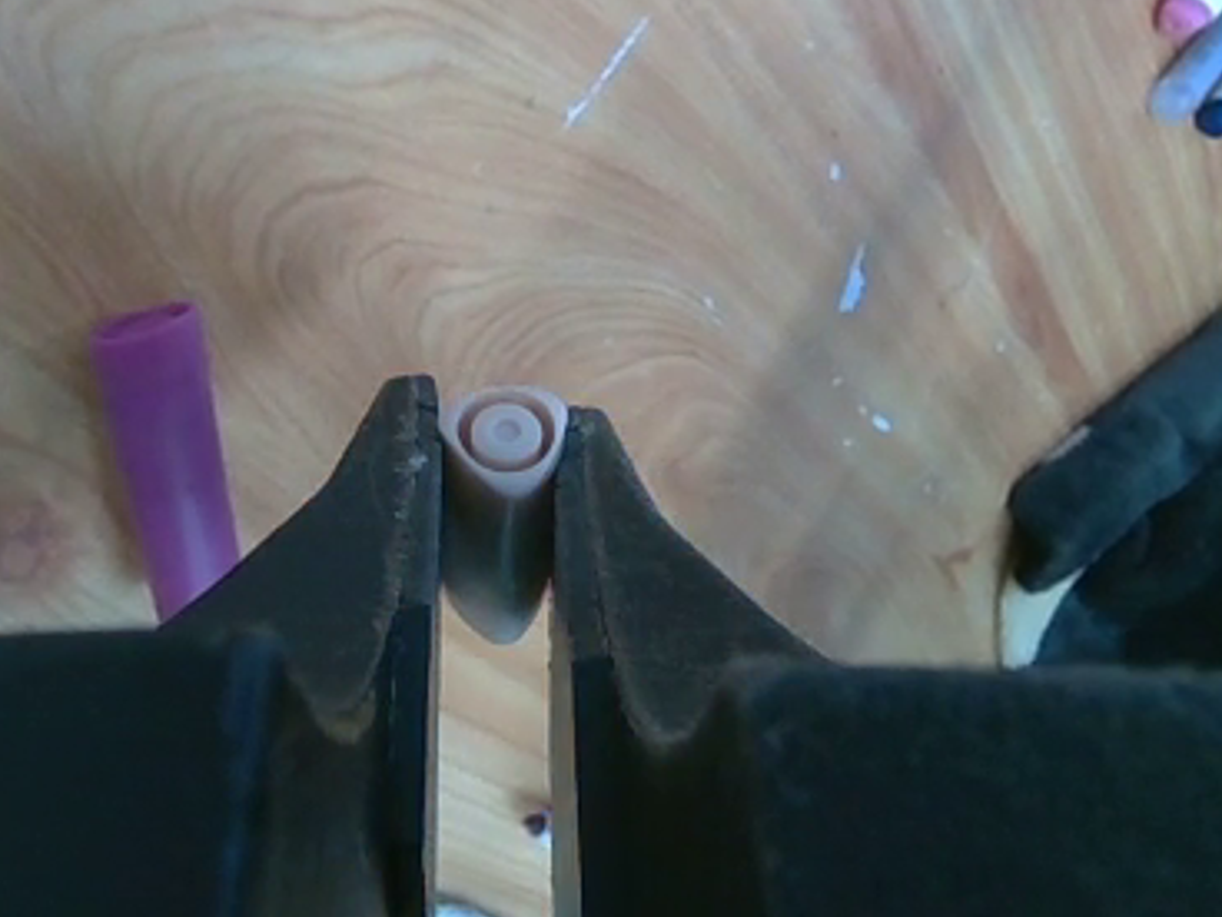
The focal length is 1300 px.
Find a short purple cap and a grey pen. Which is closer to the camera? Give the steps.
Short purple cap: pixel (151, 357), depth ~ 14.5 cm
Grey pen: pixel (1187, 84), depth ~ 34.1 cm
Compare the depths: 14.5 < 34.1
Closer to the camera: short purple cap
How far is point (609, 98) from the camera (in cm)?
19.6
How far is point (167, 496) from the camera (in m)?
0.15
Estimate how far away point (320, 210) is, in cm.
16.4
